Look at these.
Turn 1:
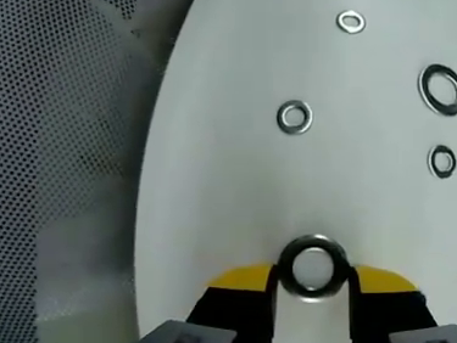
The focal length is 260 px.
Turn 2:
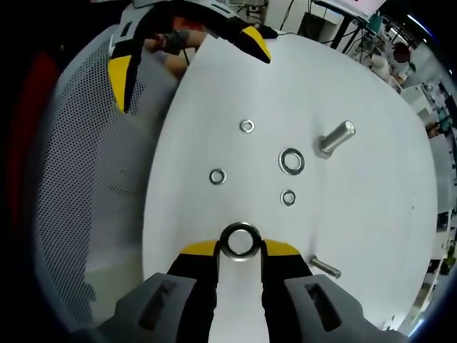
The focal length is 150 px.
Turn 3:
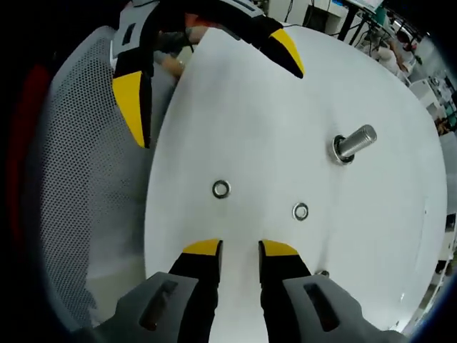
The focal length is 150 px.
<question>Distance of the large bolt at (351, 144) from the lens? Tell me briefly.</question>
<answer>Close to 4.7 inches.</answer>
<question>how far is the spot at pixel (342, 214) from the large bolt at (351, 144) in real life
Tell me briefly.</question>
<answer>Roughly 3.3 inches.</answer>
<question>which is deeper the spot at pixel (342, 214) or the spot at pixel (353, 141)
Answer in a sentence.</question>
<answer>The spot at pixel (342, 214) is the farther one.</answer>
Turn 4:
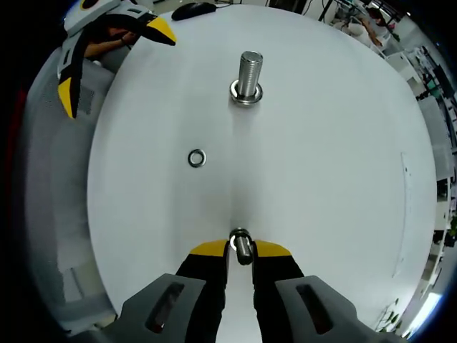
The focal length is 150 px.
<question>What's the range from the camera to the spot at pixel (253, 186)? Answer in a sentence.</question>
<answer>It's about 5.8 inches away.</answer>
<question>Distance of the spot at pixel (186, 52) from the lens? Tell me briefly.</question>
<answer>7.1 inches.</answer>
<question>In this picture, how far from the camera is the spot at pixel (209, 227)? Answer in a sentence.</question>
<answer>That's 5.6 inches.</answer>
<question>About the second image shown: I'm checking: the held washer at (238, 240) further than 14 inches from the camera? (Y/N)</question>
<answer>N</answer>
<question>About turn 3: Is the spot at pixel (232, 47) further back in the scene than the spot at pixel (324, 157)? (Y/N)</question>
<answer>Y</answer>
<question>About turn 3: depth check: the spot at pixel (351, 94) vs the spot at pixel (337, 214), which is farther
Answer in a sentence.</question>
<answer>That would be the spot at pixel (351, 94).</answer>
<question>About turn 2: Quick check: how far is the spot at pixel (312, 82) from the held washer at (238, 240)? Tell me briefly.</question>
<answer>About 11.5 inches.</answer>
